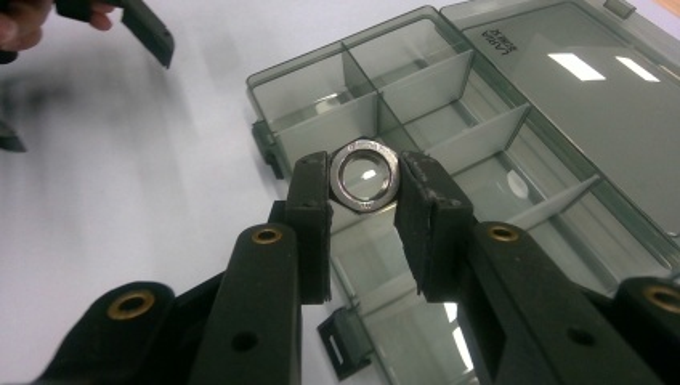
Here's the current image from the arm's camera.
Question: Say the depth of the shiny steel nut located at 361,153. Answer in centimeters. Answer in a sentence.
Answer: In camera coordinates, the shiny steel nut located at 361,153 has a depth of 9.8 cm.

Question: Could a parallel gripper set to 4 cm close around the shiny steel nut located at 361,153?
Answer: Yes.

